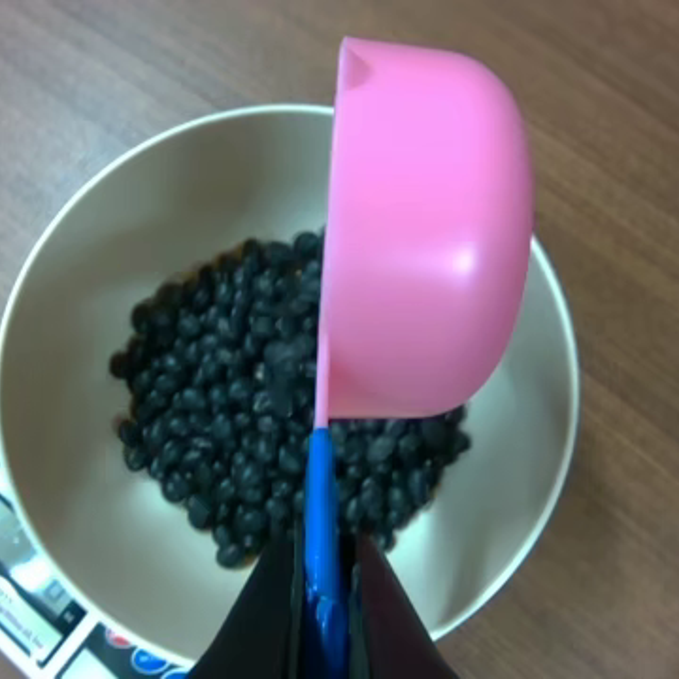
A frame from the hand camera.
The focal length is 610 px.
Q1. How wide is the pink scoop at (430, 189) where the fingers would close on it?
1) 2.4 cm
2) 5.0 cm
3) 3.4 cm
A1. 3

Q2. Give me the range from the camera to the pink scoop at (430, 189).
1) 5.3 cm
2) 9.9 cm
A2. 2

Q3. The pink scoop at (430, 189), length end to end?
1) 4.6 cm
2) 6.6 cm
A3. 2

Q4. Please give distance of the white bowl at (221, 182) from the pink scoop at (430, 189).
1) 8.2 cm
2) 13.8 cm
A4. 2

